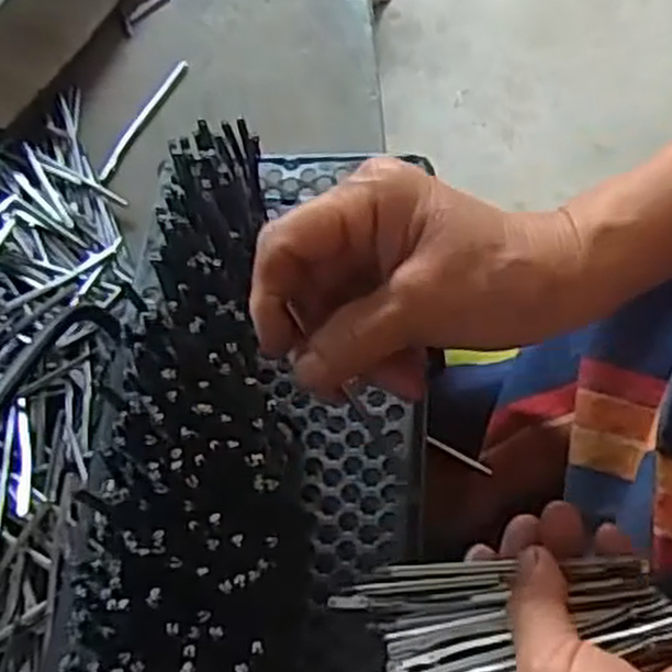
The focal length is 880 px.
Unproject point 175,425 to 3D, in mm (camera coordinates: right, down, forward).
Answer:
(-63, 35, 355)

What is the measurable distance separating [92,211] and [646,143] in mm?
866

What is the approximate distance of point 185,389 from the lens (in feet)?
1.188

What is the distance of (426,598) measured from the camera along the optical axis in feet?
1.149

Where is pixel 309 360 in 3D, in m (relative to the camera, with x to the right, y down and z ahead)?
(-0.009, 0.009, 0.321)

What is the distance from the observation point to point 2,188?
1.850 ft

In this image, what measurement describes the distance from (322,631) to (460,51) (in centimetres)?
103.6

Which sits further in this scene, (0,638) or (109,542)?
(0,638)

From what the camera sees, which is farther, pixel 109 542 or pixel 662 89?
pixel 662 89

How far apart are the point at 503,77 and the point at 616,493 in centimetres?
89.9

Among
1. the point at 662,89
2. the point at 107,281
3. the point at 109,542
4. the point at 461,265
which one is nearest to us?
the point at 461,265

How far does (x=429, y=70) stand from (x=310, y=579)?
3.292ft

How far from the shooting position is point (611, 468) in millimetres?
428

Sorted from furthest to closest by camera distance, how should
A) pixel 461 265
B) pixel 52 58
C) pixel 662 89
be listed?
1. pixel 662 89
2. pixel 52 58
3. pixel 461 265

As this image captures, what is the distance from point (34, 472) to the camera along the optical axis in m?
0.466

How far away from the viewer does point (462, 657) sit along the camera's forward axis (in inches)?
12.87

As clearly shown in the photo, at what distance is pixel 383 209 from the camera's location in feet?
0.989

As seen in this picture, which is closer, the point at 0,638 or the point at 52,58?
the point at 0,638

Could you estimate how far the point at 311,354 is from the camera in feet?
1.049

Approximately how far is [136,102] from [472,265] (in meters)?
0.387

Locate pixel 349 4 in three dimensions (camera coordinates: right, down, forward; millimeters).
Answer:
(10, -236, 611)

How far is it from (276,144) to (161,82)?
0.099m

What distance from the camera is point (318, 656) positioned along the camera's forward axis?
0.360 m
